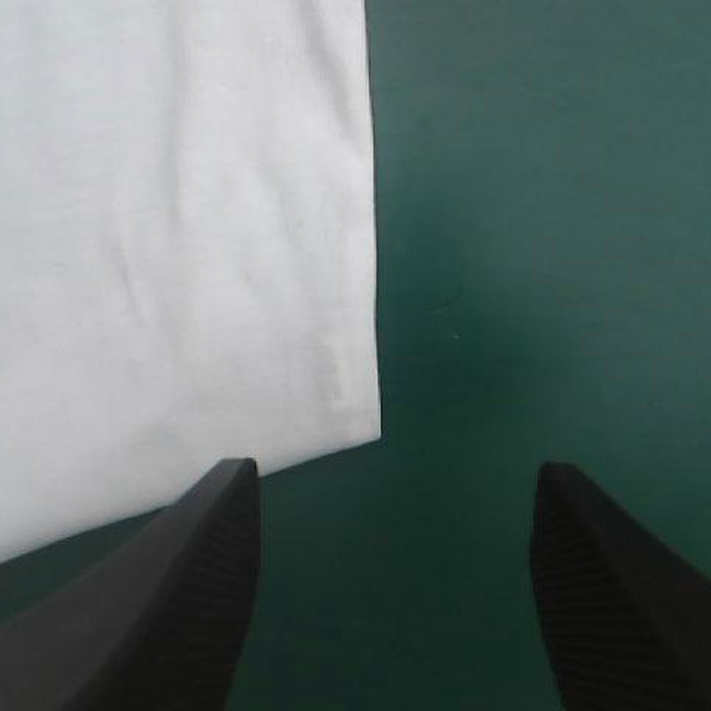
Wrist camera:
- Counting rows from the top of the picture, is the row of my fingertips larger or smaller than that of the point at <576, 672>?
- Smaller.
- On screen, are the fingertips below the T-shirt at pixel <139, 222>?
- Yes.
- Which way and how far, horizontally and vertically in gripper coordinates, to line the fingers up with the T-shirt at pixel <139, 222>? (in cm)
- 7.0cm left, 2.7cm up.
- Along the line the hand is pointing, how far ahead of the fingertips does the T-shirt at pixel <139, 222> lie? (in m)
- 0.097m.
